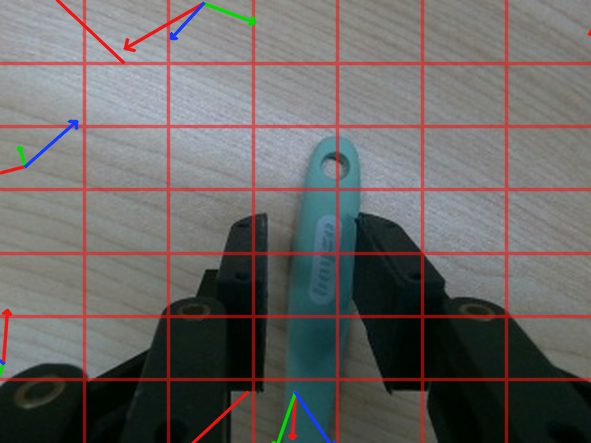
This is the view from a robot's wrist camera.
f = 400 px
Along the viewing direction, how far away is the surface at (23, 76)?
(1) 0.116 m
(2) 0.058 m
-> (1) 0.116 m
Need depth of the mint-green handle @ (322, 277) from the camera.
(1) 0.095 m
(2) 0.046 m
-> (1) 0.095 m
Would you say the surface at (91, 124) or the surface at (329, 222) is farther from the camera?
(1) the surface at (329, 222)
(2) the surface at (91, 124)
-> (2) the surface at (91, 124)
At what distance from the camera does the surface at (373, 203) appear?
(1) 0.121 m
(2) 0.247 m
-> (1) 0.121 m
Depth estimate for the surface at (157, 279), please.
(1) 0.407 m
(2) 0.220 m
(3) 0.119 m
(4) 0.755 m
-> (3) 0.119 m
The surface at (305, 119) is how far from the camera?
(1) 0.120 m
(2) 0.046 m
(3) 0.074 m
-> (1) 0.120 m
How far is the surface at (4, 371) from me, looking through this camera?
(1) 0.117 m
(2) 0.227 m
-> (1) 0.117 m
